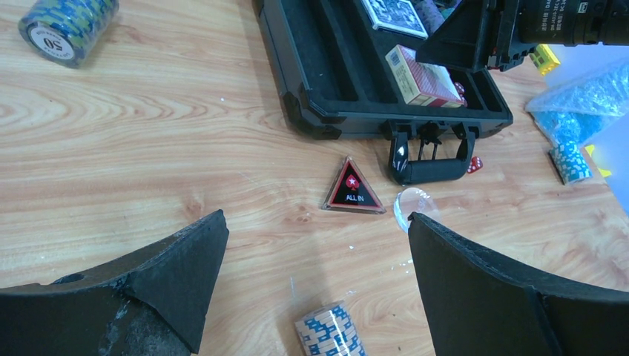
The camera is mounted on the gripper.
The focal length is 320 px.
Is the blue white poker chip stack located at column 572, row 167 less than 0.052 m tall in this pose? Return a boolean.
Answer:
True
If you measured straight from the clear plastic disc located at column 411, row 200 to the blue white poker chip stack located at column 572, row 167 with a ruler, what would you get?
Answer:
Approx. 0.372 m.
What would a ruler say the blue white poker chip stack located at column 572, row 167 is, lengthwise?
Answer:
Approx. 0.071 m.
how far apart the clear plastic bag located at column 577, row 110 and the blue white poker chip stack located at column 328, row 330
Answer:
Approx. 0.596 m.
